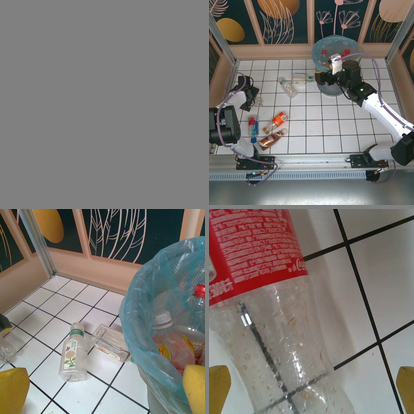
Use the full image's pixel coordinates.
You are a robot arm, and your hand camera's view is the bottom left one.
In the end effector frame, the vertical misalignment between the approach axis and the bin located at (132, 300) is 0.5 centimeters up.
Measured against the claw, the bin located at (132, 300) lies right.
The axial distance from the jaws to the bin located at (132, 300) is 9.5 centimeters.
